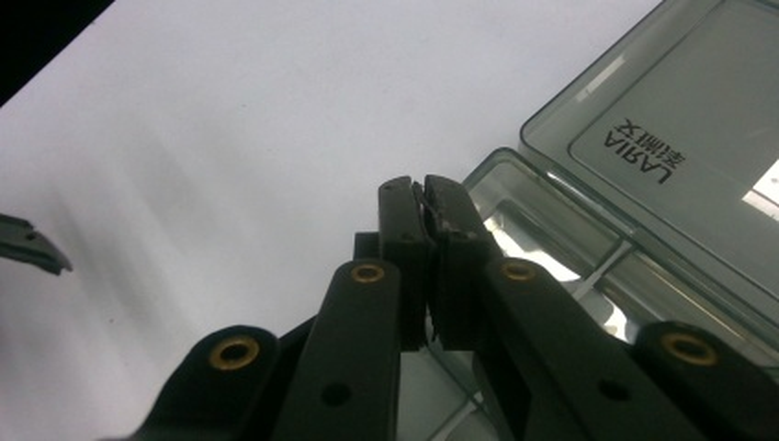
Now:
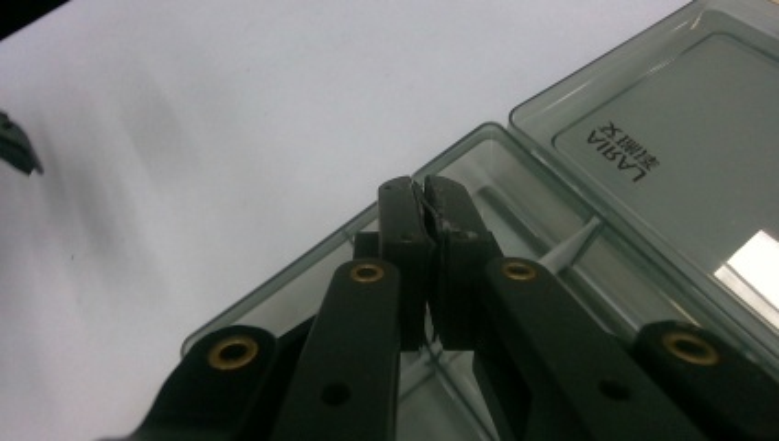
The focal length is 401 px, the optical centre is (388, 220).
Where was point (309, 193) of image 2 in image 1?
[327, 230]
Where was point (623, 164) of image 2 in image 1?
[646, 165]
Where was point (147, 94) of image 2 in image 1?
[150, 145]
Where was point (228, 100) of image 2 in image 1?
[230, 140]
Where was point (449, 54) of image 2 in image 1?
[445, 60]
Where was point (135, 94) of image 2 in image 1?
[138, 146]
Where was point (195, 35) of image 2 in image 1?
[185, 75]
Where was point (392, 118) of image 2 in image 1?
[397, 138]
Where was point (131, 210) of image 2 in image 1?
[157, 267]
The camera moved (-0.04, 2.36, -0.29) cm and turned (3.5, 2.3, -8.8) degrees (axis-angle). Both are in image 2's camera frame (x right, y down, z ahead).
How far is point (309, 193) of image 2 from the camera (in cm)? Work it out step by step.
In image 1: (327, 230)
Lens distortion: small
Corrected for the turn = (327, 230) rotated by (-3.5, -2.3, 8.8) degrees = (308, 244)
Parallax in y = 244 - 193 = 51 px
Pixels from centre = 244 - 220 = 24 px
Depth = (focal length * move down - pixels from centre * move ahead) / parallax = (401 * 2.36 - 24 * (-0.29)) / 51 = (946.36 - (-6.96)) / 51 = 953.32 / 51 = 18.7 cm
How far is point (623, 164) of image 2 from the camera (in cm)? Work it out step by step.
In image 1: (646, 165)
Lens distortion: small
Corrected for the turn = (646, 165) rotated by (-3.5, -2.3, 8.8) degrees = (626, 228)
Parallax in y = 228 - 164 = 64 px
Pixels from centre = 228 - 220 = 8 px
Depth = (focal length * move down - pixels from centre * move ahead) / parallax = (401 * 2.36 - 8 * (-0.29)) / 64 = (946.36 - (-2.32)) / 64 = 948.68 / 64 = 14.8 cm
